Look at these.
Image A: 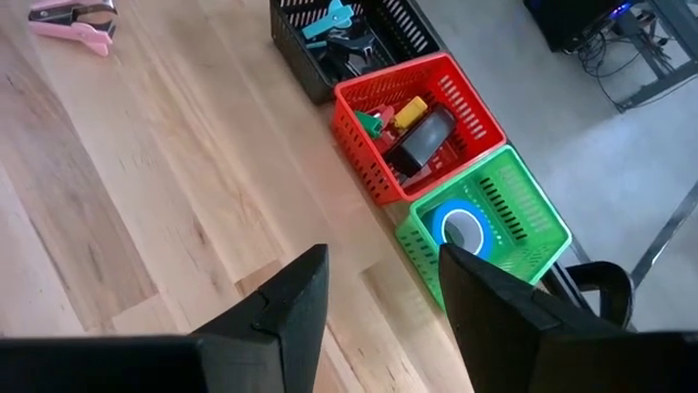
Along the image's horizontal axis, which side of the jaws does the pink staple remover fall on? left
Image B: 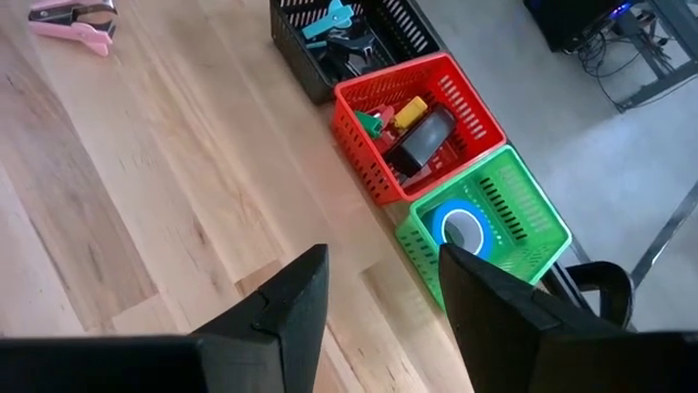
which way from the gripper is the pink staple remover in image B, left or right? left
